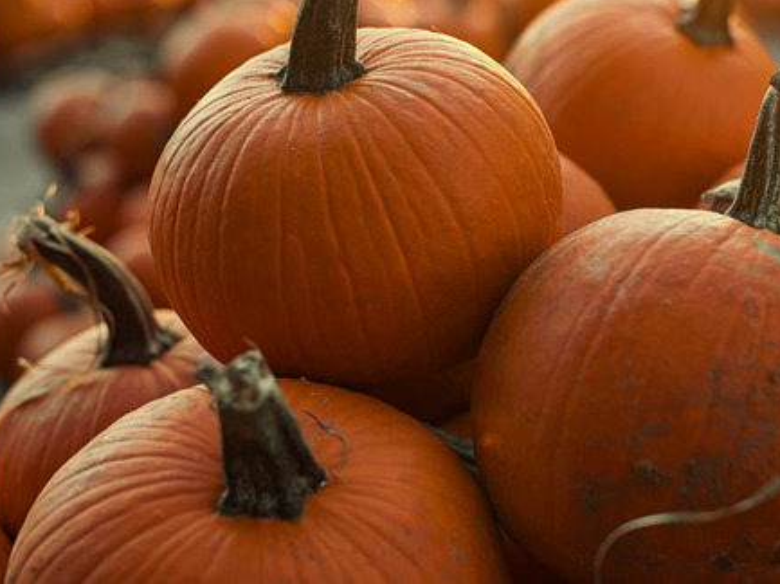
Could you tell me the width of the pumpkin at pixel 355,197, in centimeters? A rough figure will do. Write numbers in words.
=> twenty-four centimetres
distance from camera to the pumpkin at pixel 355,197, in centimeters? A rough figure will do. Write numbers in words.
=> eighty-eight centimetres
